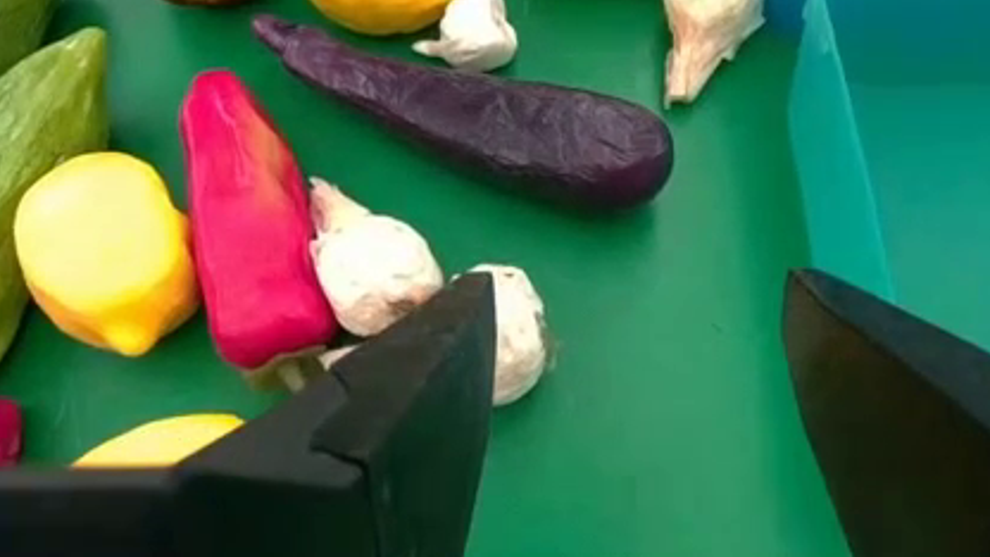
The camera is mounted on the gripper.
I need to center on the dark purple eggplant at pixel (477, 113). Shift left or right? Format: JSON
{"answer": "left"}
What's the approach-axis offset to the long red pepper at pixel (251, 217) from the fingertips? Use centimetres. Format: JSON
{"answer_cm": 12.8}
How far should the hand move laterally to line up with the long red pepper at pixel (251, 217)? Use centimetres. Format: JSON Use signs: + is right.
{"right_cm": -10.8}
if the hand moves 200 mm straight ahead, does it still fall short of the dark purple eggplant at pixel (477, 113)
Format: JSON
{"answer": false}
